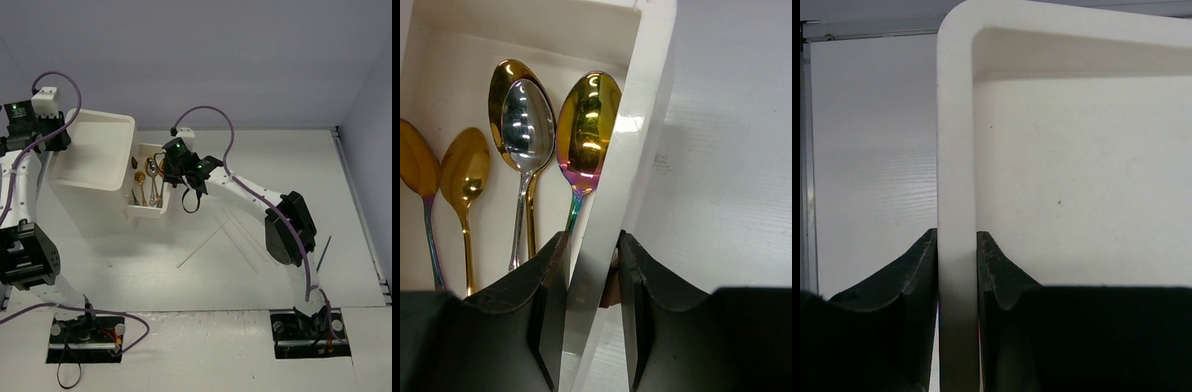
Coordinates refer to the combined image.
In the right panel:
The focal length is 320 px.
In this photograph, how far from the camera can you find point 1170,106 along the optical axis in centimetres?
17.0

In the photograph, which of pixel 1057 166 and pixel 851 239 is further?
pixel 851 239

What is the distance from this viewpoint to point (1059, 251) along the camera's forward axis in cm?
15.5

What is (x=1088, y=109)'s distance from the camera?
0.162 metres

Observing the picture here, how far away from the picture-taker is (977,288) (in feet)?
0.369

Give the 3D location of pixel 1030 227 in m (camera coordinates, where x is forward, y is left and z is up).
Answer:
(0.153, -0.016, -0.015)

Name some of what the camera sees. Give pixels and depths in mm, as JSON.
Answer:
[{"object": "cabinet", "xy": [954, 122], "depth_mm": 116}]

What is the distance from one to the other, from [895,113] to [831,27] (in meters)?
0.155

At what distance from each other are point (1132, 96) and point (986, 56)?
3.10 inches

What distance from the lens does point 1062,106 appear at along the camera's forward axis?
0.159 metres

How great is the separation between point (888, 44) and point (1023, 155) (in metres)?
0.357

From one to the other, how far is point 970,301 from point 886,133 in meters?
0.339

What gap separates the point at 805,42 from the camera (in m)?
0.414

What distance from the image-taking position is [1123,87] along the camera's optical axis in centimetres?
16.6

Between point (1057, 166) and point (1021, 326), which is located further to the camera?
point (1057, 166)

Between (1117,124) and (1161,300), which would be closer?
(1161,300)

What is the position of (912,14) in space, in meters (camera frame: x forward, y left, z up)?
(0.425, 0.113, 0.245)

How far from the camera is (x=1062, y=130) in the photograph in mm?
159
